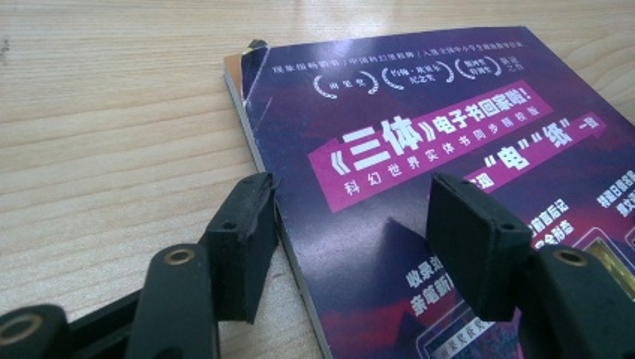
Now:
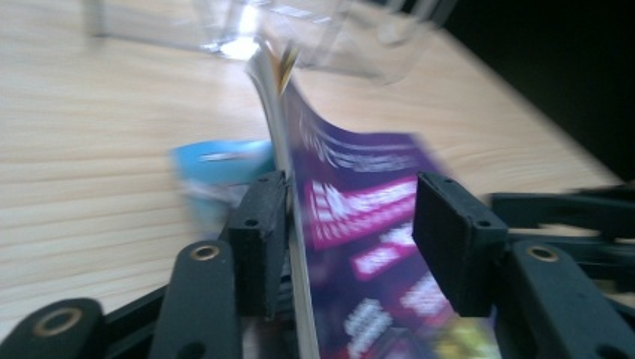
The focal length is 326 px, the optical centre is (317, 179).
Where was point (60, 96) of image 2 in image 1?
[152, 37]
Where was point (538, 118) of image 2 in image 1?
out of view
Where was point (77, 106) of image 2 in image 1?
[168, 46]
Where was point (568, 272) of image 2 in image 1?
on the gripper
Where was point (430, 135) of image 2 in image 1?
[569, 27]
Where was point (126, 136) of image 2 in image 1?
[218, 70]
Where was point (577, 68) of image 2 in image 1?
out of view
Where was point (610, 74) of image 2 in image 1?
out of view
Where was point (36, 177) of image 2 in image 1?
[145, 119]
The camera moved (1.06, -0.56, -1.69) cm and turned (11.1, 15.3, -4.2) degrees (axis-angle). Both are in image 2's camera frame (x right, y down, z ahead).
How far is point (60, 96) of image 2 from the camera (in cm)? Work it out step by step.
In image 1: (152, 37)
Lens distortion: small
Without the rotation = (152, 37) rotated by (-11.1, -15.3, 4.2) degrees = (52, 73)
Parallax in y = 73 - 96 = -23 px
Pixels from centre = 73 - 179 = -106 px
Depth = (focal length * move down - pixels from centre * move ahead) / parallax = (326 * (-0.56) - (-106) * (-1.69)) / (-23) = (-182.56 - 179.14) / (-23) = -361.7 / (-23) = 15.7 cm
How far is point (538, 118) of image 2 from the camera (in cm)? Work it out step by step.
In image 1: out of view, so can't triangulate
Estimated depth: about 51.0 cm
